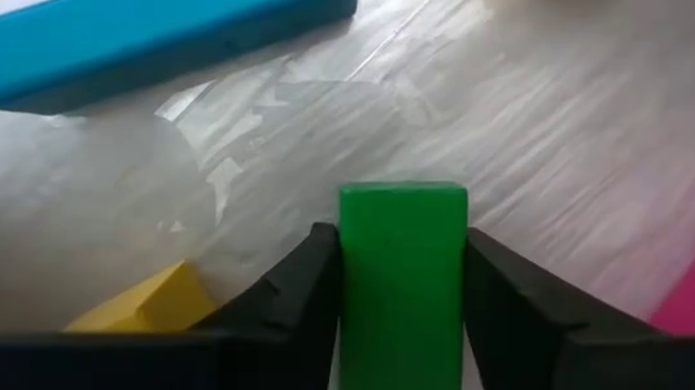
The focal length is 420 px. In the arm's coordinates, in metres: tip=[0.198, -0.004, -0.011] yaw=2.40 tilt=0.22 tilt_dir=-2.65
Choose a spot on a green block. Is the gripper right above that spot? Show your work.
Green block: pixel (403, 275)
Going straight down, the gripper lands at: (399, 241)
Gap right in the image: about -0.002 m
Gap up in the image: about -0.002 m
Image right, in the arm's axes = (cos(yaw), sin(yaw)) = (cos(2.40), sin(2.40)) = (-0.737, 0.675)
Image up, in the arm's axes = (-sin(yaw), cos(yaw)) = (-0.675, -0.737)
Move = gap right * image right + gap up * image up = -0.002 * (-0.737, 0.675) + (-0.002) * (-0.675, -0.737) = (0.003, 0.000) m
Goal = tip + move = (0.198, -0.004) + (0.003, 0.000) = (0.201, -0.004) m
Distance to move = sqrt(0.003^2 + 0.000^2) = 0.003 m
Lined up (within 0.02 m)? 0.003 < 0.02, so yes
